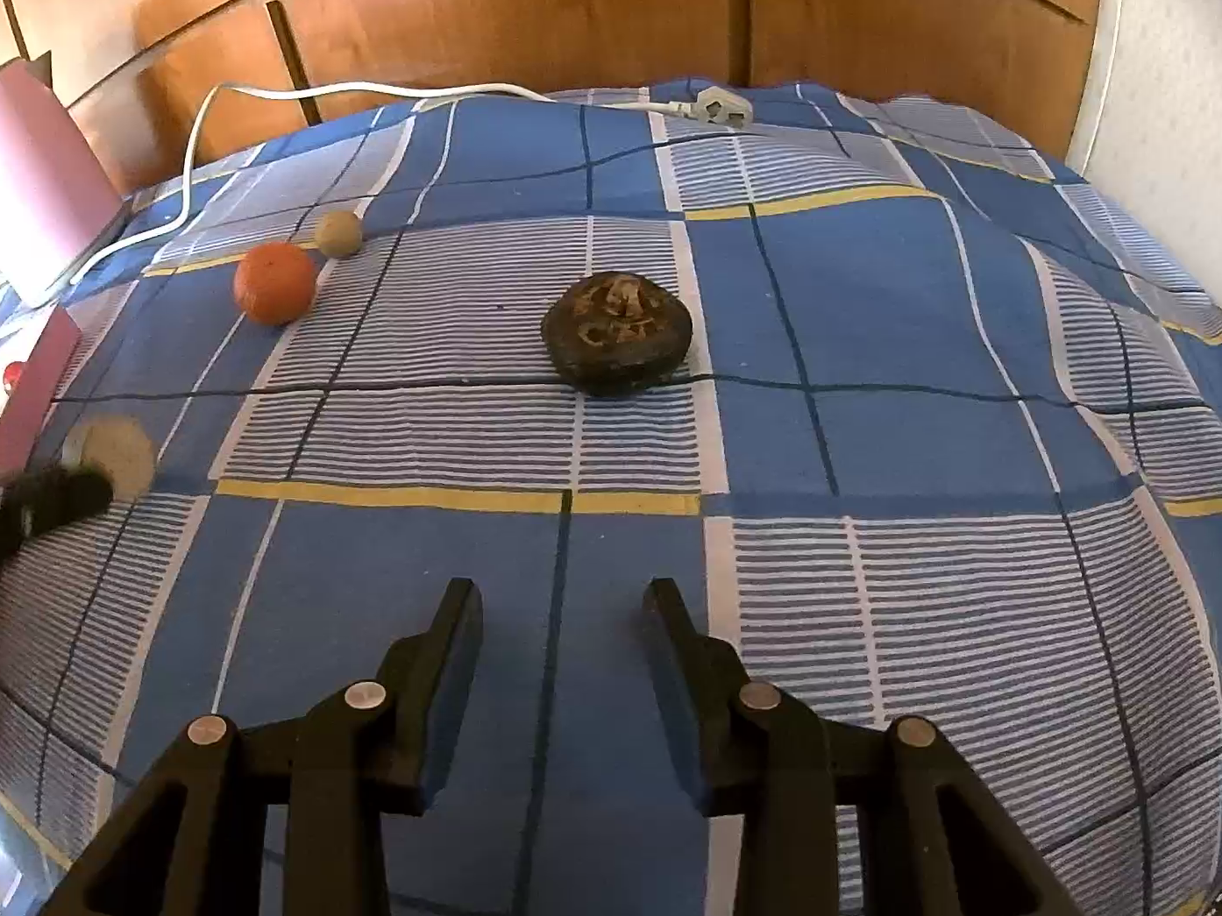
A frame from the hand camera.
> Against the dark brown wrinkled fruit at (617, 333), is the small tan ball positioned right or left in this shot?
Left
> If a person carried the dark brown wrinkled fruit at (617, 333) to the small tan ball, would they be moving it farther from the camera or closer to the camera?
Farther
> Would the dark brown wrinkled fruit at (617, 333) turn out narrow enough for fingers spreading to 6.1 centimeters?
Yes
